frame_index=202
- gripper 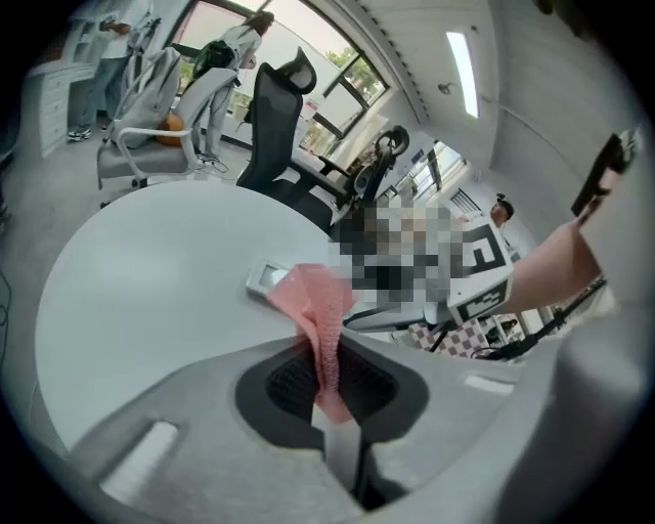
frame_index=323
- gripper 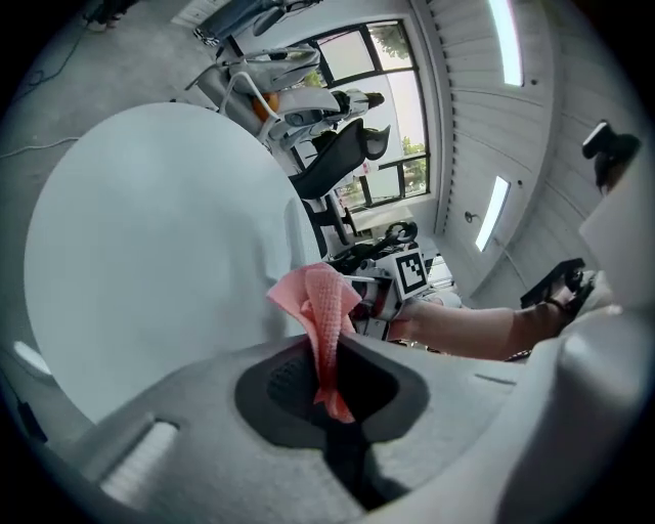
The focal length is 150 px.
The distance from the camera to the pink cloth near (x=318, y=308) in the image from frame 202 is 3.8 in.
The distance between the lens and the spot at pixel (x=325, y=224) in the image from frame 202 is 36.1 in.
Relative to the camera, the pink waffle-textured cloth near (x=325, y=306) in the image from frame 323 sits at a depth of 3.8 in.
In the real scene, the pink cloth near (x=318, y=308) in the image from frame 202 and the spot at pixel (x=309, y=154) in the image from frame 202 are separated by 135.4 in, point to point.
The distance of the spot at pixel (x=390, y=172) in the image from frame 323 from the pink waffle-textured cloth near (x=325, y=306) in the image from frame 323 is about 149.4 in.
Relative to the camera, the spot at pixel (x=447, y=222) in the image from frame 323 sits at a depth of 136.7 in.
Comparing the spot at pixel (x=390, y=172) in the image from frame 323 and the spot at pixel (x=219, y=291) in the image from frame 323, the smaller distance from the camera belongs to the spot at pixel (x=219, y=291) in the image from frame 323.
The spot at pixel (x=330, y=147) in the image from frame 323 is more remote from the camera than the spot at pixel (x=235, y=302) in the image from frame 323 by 19.6 in.
